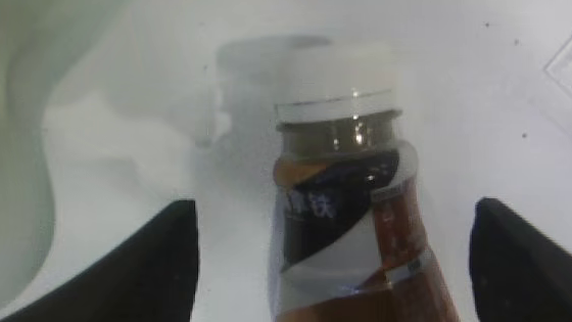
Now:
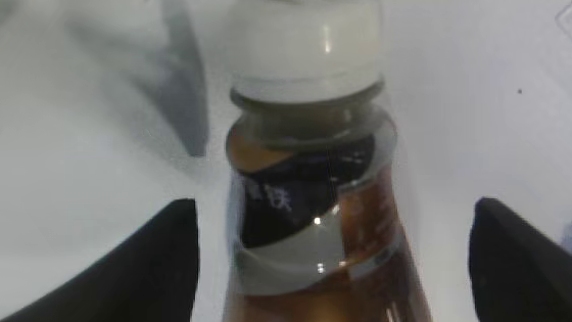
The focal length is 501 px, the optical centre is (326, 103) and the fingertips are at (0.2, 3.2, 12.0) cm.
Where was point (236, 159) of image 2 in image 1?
[283, 179]
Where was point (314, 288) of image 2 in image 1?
[357, 292]
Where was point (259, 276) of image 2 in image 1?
[308, 287]
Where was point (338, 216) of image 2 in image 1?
[372, 220]
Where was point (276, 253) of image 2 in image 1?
[321, 260]
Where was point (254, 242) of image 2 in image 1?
[302, 255]
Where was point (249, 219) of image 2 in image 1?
[296, 233]
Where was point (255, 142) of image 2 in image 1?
[298, 160]
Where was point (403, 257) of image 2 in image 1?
[435, 273]
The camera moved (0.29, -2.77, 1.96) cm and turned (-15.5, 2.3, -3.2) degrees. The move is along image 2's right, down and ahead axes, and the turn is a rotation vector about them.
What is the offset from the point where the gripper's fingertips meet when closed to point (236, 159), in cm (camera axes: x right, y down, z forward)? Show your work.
Same point in image 1: (283, 179)
Lens distortion: small
Corrected for the turn = (283, 179) rotated by (15.5, -2.3, 3.2) degrees = (262, 40)
Disparity in y = 40 - 159 = -119 px
Pixels from centre = 40 - 103 = -63 px
Depth = (focal length × move down - pixels from centre × move ahead) / disparity = (501 × (-2.77) - (-63) × 1.96) / (-119) = (-1387.77 - (-123.48)) / (-119) = -1264.29 / (-119) = 10.6 cm
Right of the camera = (x - centre x) × depth / focal length = (236 - 326) × 10.6 / 501 = -1.9 cm
Down from the camera = (y - centre y) × depth / focal length = (159 - 103) × 10.6 / 501 = 1.2 cm
From the fingertips = (right, down, depth) - fingertips = (-1.9, 1.2, 10.6) - (0.2, 3.2, 12.0) = (-2.1, -2.0, -1.4) cm
Between the fingers? no
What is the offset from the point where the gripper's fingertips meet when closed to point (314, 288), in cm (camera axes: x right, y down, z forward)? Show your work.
Same point in image 1: (357, 292)
Lens distortion: small
Corrected for the turn = (357, 292) rotated by (15.5, -2.3, 3.2) degrees = (329, 149)
Disparity in y = 149 - 288 = -139 px
Pixels from centre = 149 - 103 = 46 px
Depth = (focal length × move down - pixels from centre × move ahead) / disparity = (501 × (-2.77) - 46 × 1.96) / (-139) = (-1387.77 - 90.16) / (-139) = -1477.93 / (-139) = 10.6 cm
Right of the camera = (x - centre x) × depth / focal length = (314 - 326) × 10.6 / 501 = -0.3 cm
Down from the camera = (y - centre y) × depth / focal length = (288 - 103) × 10.6 / 501 = 3.9 cm
From the fingertips = (right, down, depth) - fingertips = (-0.3, 3.9, 10.6) - (0.2, 3.2, 12.0) = (-0.5, 0.7, -1.4) cm
Between the fingers? yes
